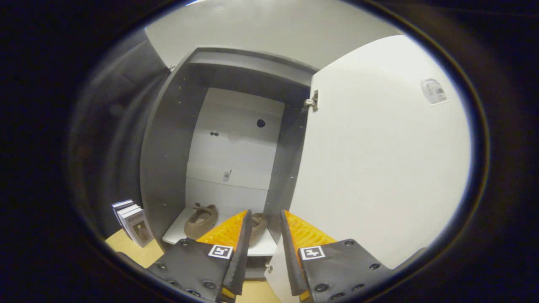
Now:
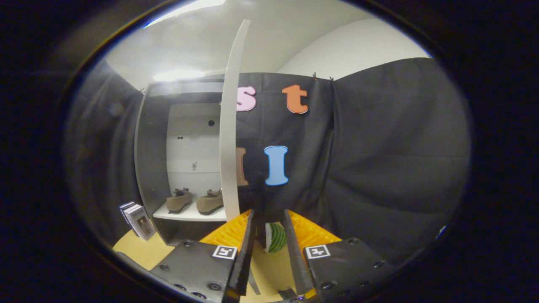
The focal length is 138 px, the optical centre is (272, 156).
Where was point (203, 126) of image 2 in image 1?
[249, 124]
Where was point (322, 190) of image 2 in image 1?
hidden
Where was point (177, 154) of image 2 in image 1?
[205, 155]
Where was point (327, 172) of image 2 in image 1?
hidden
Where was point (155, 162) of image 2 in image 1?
[173, 164]
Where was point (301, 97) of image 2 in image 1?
hidden
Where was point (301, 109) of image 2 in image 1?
hidden
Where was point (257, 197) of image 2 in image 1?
hidden
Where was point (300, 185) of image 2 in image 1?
hidden
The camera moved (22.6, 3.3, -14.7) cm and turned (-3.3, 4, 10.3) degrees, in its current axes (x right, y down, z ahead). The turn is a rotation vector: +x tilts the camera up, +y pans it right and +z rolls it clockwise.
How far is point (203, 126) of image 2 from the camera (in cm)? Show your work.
Same point in image 1: (249, 124)
Lens distortion: too large to triangulate
Depth by eye ≈ 69.1 cm
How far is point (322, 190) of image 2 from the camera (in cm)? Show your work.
Same point in image 1: hidden, so can't triangulate
Depth by eye ≈ 93.6 cm
